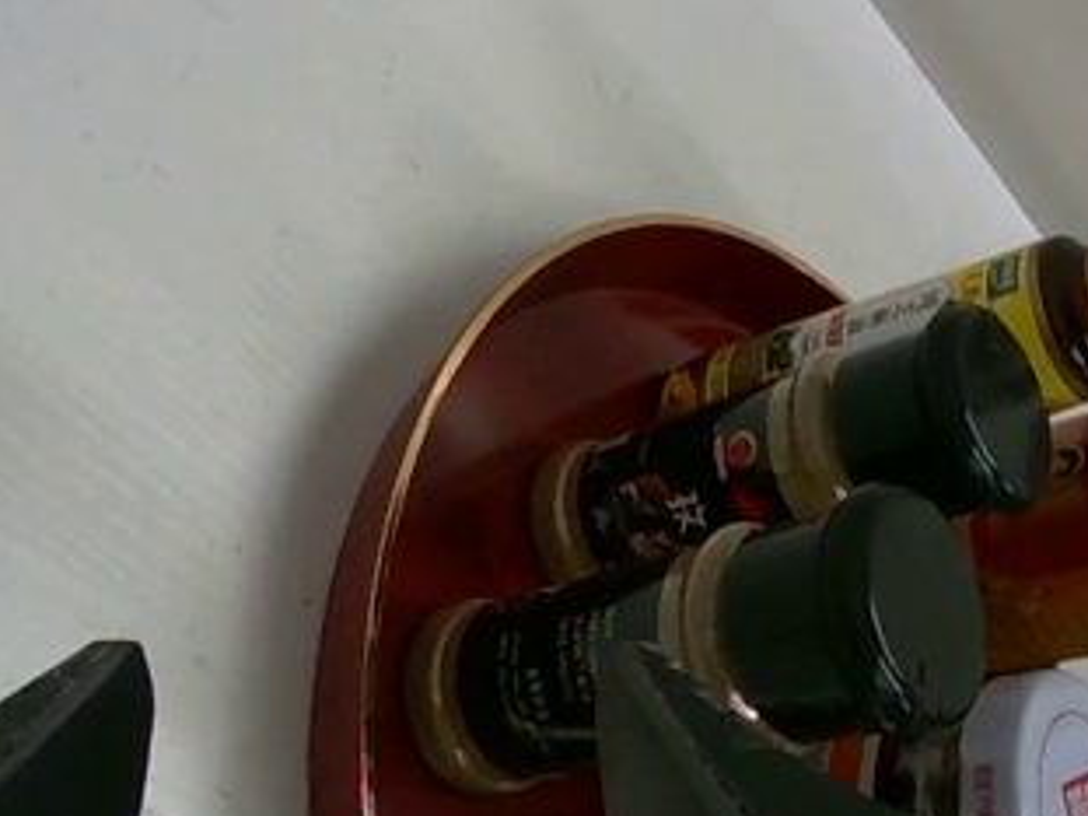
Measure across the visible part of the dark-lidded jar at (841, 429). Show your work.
Real size ≈ 10.6 cm
Endpoints: (535, 477), (1040, 399)
Size in pixels = √((1040 - 535)² + (477 - 399)²) = 511 px
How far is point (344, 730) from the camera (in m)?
0.246
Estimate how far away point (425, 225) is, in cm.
31.9
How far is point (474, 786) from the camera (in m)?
0.273
